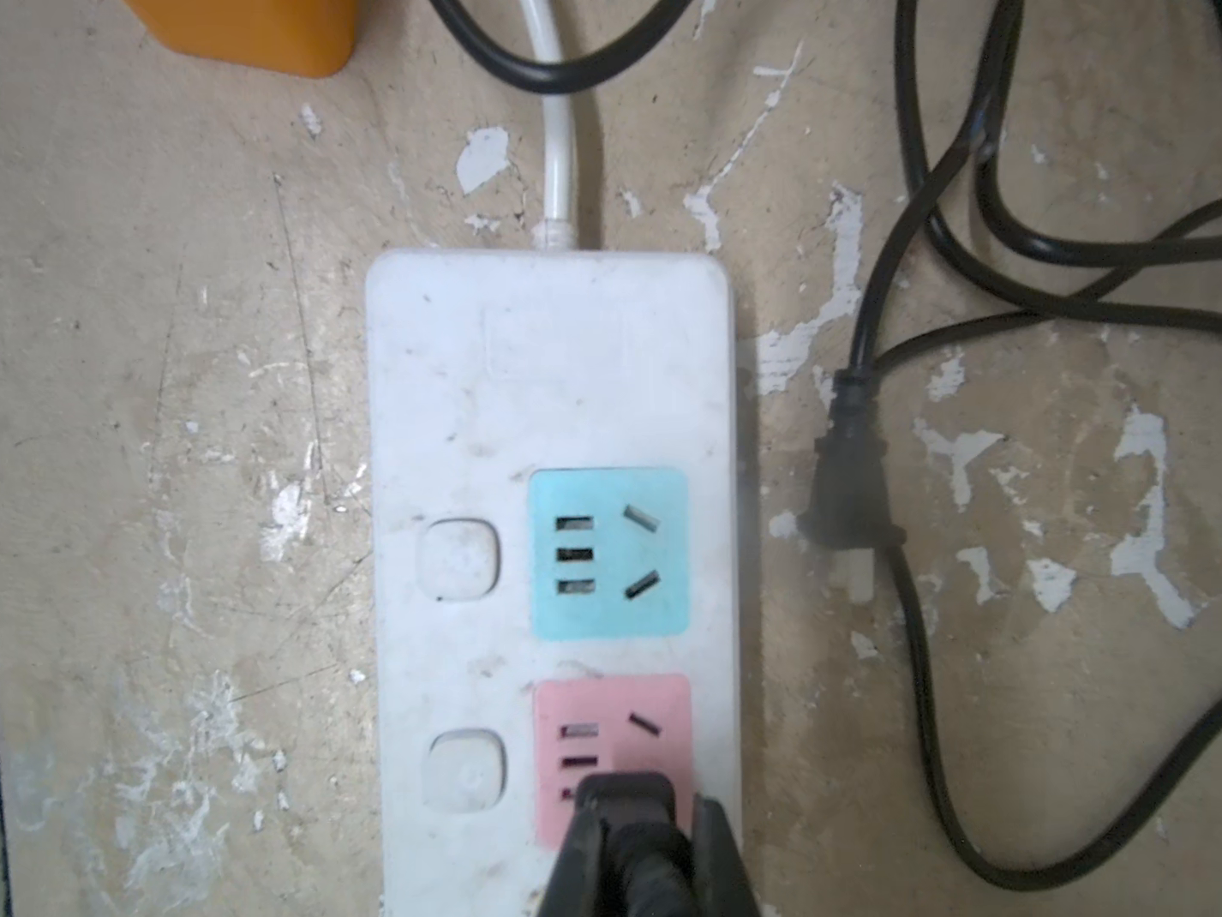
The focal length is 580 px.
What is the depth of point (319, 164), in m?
0.145
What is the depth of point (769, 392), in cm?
15.8
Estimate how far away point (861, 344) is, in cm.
13.7
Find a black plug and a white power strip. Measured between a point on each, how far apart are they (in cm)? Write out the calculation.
Black plug: pixel (849, 512), depth ≈ 13.5 cm
White power strip: pixel (546, 366), depth ≈ 12.0 cm
Gap in the image plane ≈ 7.4 cm
Depth gap = 13.5 - 12.0 = 1.5 cm
Distance = √(gap in the image plane² + depth gap²) = √(7.4² + 1.5²) = 7.6 cm
